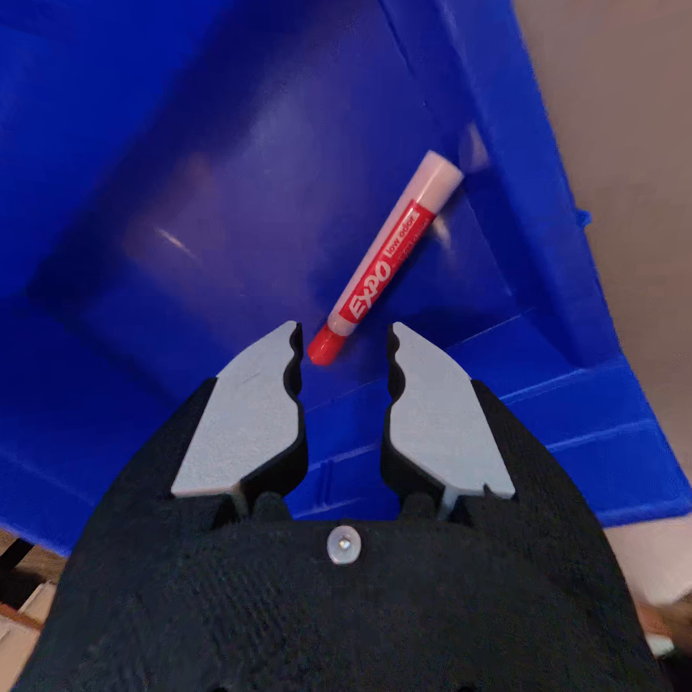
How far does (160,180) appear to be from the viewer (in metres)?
0.149

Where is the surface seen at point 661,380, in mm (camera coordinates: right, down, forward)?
(191, 21, 175)

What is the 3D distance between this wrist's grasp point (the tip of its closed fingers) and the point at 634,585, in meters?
0.441

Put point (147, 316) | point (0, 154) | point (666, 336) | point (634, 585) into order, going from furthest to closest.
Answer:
point (634, 585) > point (147, 316) > point (666, 336) > point (0, 154)

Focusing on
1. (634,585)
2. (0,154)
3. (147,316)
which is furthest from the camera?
(634,585)

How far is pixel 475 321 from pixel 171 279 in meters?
0.185

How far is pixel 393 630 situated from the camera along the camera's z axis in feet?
0.134

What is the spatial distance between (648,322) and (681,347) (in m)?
0.028

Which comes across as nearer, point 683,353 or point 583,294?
point 583,294

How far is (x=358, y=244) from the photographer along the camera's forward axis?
154mm

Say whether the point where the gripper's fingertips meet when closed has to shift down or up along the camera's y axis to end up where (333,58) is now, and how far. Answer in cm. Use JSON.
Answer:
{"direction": "up", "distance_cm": 10.7}

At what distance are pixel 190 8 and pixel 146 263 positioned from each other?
120 mm

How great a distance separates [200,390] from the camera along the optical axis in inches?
3.46

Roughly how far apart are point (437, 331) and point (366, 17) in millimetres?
140

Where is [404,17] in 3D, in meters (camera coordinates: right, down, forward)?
(0.020, -0.110, 0.097)

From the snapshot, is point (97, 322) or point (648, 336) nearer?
point (648, 336)

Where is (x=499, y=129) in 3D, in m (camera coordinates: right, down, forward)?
(0.044, -0.063, 0.084)

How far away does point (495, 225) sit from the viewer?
0.121m

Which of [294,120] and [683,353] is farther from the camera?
[683,353]

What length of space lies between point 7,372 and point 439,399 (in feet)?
0.808

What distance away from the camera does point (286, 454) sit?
0.069 metres

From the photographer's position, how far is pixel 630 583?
0.312 m

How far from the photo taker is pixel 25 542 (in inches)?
60.27

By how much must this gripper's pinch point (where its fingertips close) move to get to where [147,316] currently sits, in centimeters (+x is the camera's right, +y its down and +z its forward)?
(-13.4, -1.1, 5.2)

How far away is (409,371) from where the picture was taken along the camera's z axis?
9.6cm

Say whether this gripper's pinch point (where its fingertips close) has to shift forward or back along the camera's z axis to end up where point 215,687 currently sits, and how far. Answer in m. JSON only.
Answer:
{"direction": "back", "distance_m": 0.108}

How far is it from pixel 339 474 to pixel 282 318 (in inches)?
3.91
